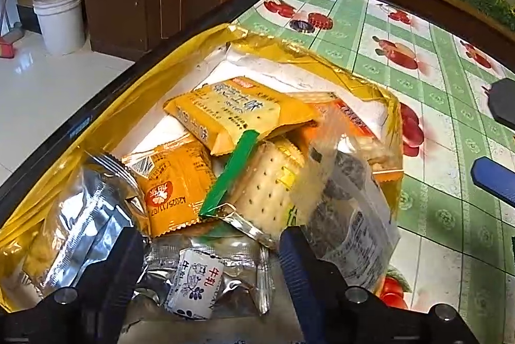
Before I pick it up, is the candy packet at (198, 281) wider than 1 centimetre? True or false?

true

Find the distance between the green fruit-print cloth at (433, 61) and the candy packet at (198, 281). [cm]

Around 48.6 centimetres.

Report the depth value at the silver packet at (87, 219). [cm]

It's 15.1 centimetres away.

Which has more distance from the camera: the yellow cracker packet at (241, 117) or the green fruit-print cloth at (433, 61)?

The green fruit-print cloth, it's more distant.

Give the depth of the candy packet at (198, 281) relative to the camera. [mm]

I'd say 151 millimetres.

